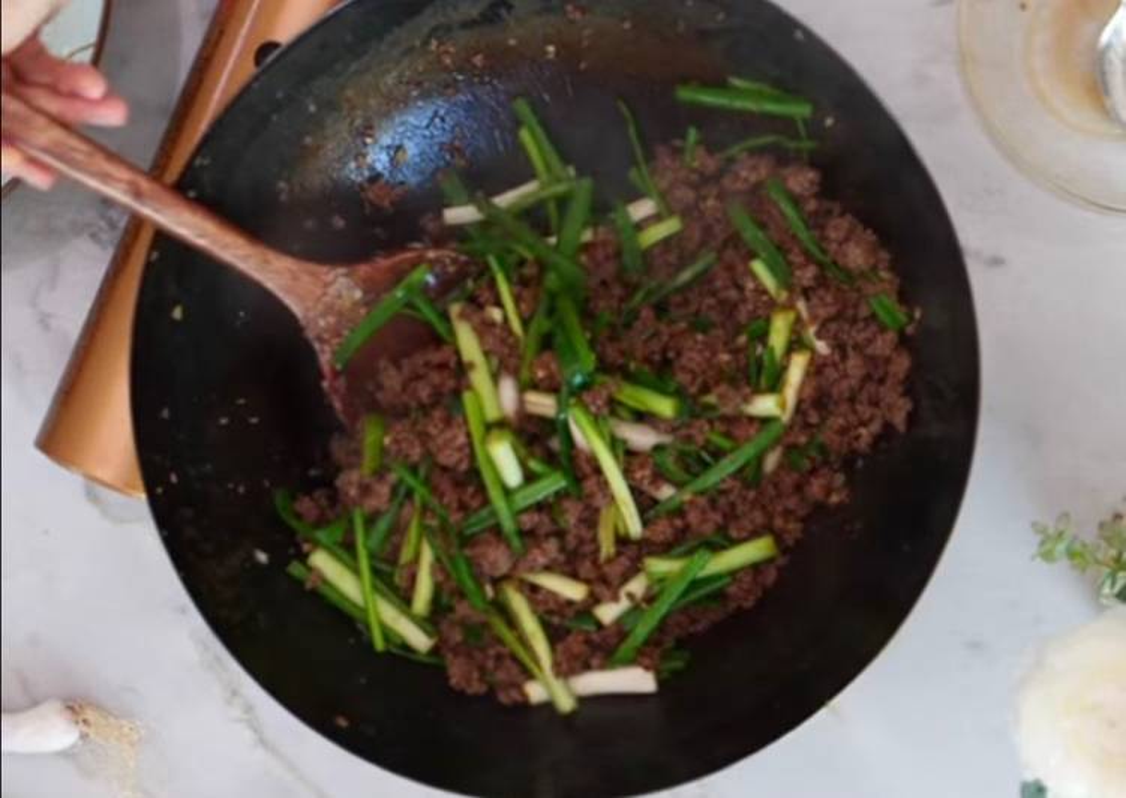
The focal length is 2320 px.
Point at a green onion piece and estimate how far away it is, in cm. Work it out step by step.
Position in the image: (491, 471)
Endpoints: (465, 392), (518, 552)
Span in the image = sqrt((518 - 465)^2 + (552 - 392)^2) = 169 px
Real span ≈ 6.2 cm
Depth = focal length * real span / span in the image = 2320 * 6.2 / 169 = 85.1 cm
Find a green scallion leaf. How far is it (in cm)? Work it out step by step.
Position in the image: (381, 315)
Endpoints: (335, 363), (428, 266)
Span in the image = sqrt((428 - 335)^2 + (363 - 266)^2) = 134 px
Real span ≈ 5.0 cm
Depth = focal length * real span / span in the image = 2320 * 5.0 / 134 = 86.6 cm
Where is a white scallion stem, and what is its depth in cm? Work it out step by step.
Position in the image: (600, 684)
Endpoints: (525, 692), (655, 678)
Span in the image = sqrt((655 - 525)^2 + (692 - 678)^2) = 131 px
Real span ≈ 5.0 cm
Depth = focal length * real span / span in the image = 2320 * 5.0 / 131 = 88.5 cm
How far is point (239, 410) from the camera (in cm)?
88.5
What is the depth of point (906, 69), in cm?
91.1
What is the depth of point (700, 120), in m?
0.880
